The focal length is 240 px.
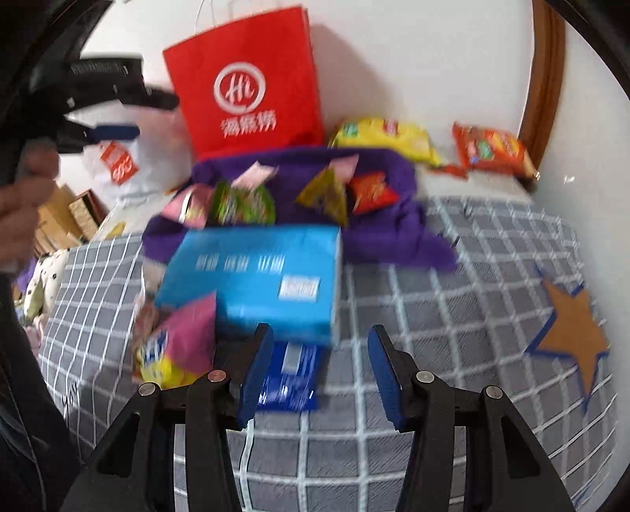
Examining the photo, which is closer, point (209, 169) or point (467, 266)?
point (467, 266)

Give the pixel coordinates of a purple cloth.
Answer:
(394,232)

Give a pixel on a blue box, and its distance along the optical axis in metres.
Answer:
(260, 276), 0.173 metres

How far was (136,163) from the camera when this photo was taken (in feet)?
1.044

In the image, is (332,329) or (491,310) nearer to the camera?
(332,329)

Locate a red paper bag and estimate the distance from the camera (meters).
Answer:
[248, 83], 0.269 meters

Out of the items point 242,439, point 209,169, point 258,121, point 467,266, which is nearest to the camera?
point 242,439

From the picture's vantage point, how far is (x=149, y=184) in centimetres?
36.6

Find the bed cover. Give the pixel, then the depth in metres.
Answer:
(453, 315), 0.196 metres

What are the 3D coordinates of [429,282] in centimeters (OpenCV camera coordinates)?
(10.7, 1.4, 22.1)

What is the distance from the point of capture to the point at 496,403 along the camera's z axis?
0.054 meters

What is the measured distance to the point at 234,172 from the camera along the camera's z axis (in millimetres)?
379

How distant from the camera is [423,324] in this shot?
0.196 meters

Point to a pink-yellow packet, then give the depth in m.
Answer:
[177,343], 0.136 m

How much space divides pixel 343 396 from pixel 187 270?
0.163 metres

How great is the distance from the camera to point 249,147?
1.184 feet

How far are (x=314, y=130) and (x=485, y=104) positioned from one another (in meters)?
0.375

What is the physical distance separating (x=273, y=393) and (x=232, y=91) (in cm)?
39.1

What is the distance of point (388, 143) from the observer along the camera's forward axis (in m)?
0.347

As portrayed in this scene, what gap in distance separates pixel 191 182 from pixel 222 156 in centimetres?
7.5

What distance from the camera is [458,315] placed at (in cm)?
19.5

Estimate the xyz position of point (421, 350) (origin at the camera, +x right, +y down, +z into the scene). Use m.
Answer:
(0.084, 0.068, 0.181)
